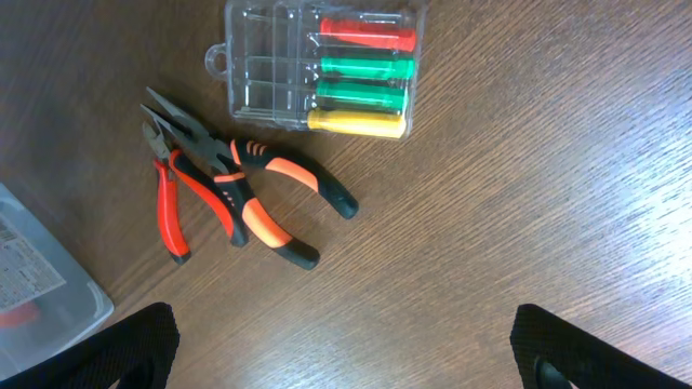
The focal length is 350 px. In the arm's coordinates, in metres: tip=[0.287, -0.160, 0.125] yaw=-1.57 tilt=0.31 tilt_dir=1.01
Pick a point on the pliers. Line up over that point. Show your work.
Pliers: pixel (254, 211)
Where the gripper would land: (400, 194)
Error right in the picture ~ -0.096 m
Error up in the picture ~ -0.015 m
Picture right, in the arm's axes = (cos(yaw), sin(yaw)) = (cos(-1.57), sin(-1.57)) = (0.001, -1.000)
Picture up, in the arm's axes = (-sin(yaw), cos(yaw)) = (1.000, 0.001)
Move = error right * picture right + error up * picture up = -0.096 * (0.001, -1.000) + (-0.015) * (1.000, 0.001) = (-0.015, 0.096) m
Goal = tip + move = (0.287, -0.160) + (-0.015, 0.096) = (0.272, -0.064) m
Distance to move = sqrt((-0.015)**2 + 0.096**2) = 0.097 m
Lined up before the move (within 0.02 m)? 0.097 >= 0.02, so no
